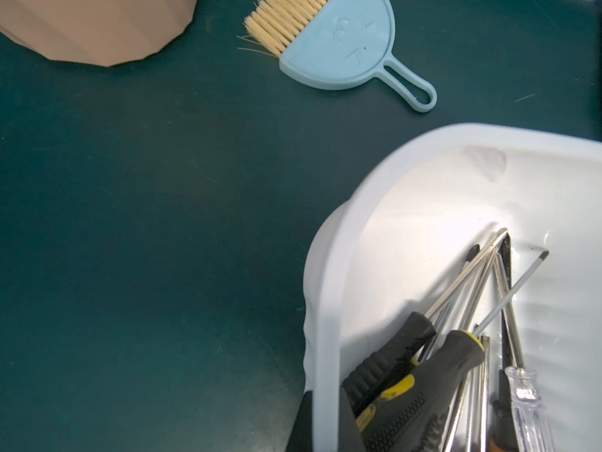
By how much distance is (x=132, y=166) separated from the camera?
189 mm

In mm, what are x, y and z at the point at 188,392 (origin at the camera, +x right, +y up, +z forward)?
(-68, -96, 163)

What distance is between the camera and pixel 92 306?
0.171 meters

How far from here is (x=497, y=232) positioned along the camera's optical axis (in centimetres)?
14.5

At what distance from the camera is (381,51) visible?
21.0cm

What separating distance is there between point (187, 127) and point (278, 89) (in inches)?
2.81

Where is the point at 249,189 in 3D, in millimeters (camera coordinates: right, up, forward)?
(-35, 23, 188)

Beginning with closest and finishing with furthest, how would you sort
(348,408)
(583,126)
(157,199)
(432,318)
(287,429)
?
(348,408), (432,318), (287,429), (157,199), (583,126)

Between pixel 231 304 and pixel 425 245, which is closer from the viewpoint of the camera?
pixel 425 245

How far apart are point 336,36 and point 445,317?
0.210 meters

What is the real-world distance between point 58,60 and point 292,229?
0.189 metres

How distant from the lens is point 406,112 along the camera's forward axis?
20.6cm

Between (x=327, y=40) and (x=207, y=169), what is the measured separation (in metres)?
0.133

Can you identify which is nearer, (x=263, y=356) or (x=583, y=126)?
(x=263, y=356)

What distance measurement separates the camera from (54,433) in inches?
6.19

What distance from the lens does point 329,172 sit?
19.3 cm

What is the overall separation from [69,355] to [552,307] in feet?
0.927

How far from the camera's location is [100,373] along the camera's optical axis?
164mm

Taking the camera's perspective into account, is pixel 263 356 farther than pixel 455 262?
Yes

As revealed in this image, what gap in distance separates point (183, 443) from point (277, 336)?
0.078 metres

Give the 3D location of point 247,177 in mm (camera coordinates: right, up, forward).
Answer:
(-37, 32, 190)

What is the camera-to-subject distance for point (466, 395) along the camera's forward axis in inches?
5.38

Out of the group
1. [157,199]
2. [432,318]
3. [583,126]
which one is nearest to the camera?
[432,318]
